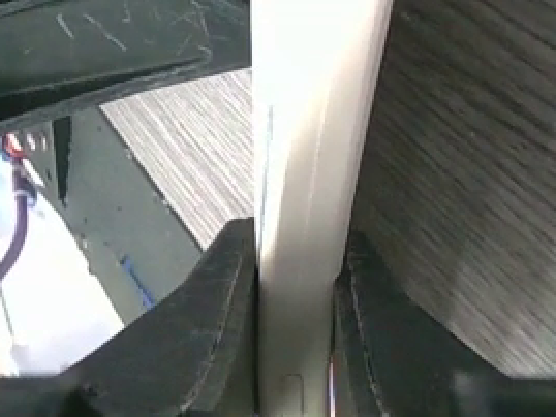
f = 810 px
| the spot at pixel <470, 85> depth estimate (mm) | 138 |
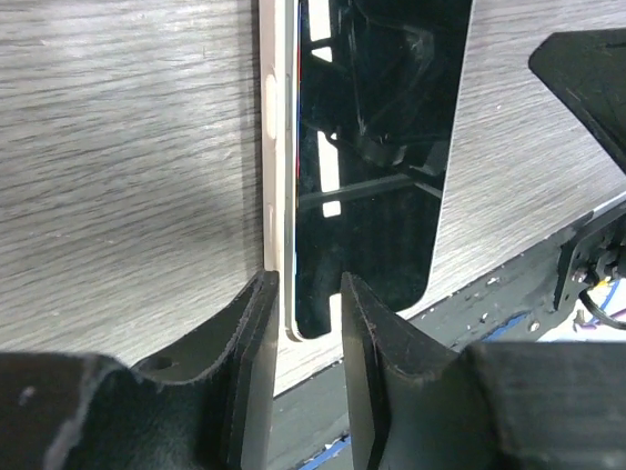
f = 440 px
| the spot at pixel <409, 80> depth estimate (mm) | 159 |
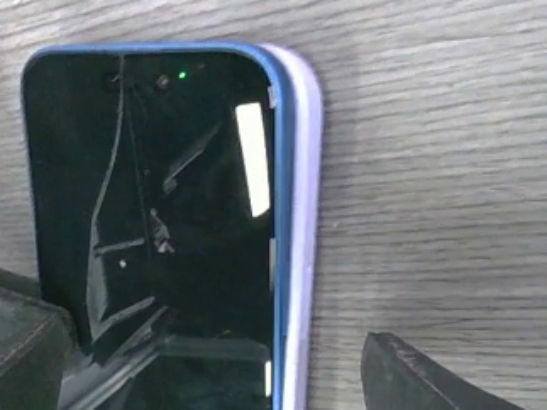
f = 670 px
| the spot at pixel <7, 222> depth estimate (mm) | 194 |
